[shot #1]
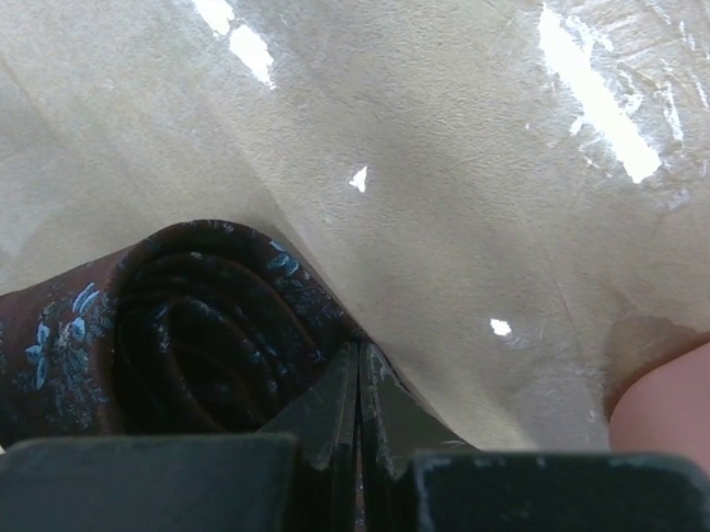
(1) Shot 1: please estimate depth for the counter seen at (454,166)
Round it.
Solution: 12 centimeters
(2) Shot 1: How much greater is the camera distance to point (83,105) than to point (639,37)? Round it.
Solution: 3 centimeters
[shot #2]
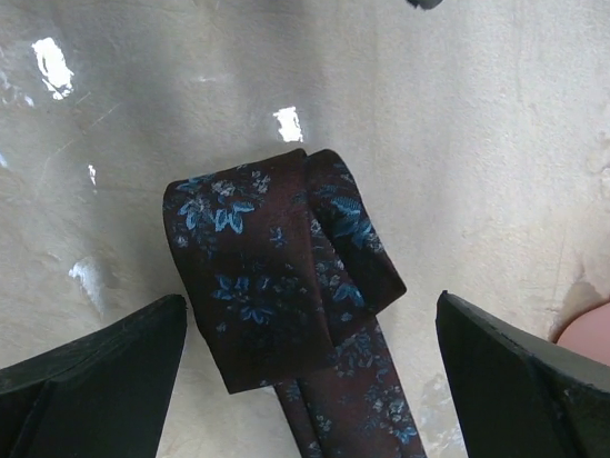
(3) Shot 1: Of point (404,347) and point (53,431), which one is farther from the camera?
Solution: Point (404,347)
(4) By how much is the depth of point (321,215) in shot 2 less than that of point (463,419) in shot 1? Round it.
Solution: 3 centimeters
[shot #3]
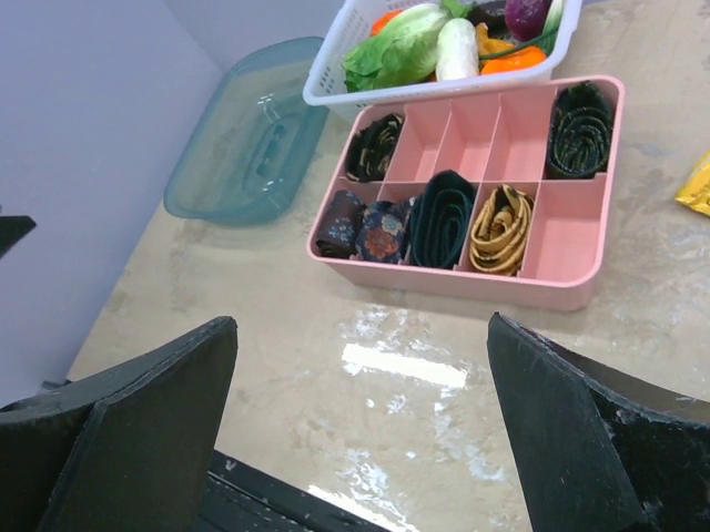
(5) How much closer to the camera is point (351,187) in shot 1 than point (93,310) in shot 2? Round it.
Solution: 3 centimeters
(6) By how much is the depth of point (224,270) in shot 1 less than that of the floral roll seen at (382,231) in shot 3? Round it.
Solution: 34 centimeters
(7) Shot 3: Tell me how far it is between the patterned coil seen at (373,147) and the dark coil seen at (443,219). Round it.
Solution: 16 centimeters
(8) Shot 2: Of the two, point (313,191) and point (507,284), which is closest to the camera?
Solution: Point (313,191)
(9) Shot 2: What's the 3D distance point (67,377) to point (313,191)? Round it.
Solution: 8 centimeters
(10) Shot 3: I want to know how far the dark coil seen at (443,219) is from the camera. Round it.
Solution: 47 centimeters
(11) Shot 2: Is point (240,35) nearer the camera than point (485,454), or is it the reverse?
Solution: Point (485,454)
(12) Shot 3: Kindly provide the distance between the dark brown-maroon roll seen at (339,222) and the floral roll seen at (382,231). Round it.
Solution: 5 centimeters
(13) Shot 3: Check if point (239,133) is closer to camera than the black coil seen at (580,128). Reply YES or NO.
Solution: NO
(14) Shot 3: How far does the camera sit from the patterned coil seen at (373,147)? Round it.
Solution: 57 centimeters
